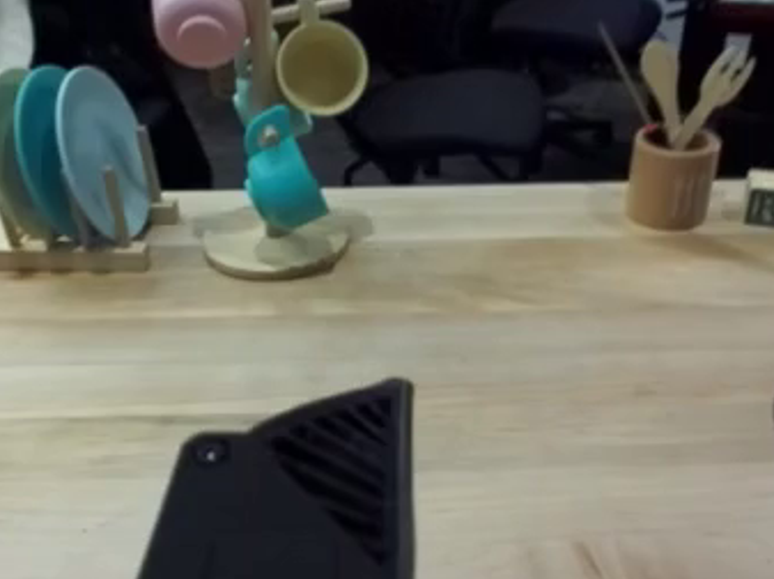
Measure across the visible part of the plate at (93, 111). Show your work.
True size ≈ 11.2 cm
Edge pixels: (87, 68), (114, 236)
Size in pixels = √((114 - 87)² + (236 - 68)²) = 170 px
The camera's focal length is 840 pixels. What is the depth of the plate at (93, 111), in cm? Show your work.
Depth = focal length × true size / size in pixels = 840 × 11.2 / 170 = 55.3 cm
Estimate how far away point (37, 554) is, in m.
0.371
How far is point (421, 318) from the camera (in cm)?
51.8
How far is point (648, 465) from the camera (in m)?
0.413
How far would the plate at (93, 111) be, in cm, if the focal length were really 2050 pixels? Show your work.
Depth = focal length × true size / size in pixels = 2050 × 11.2 / 170 = 135.1 cm
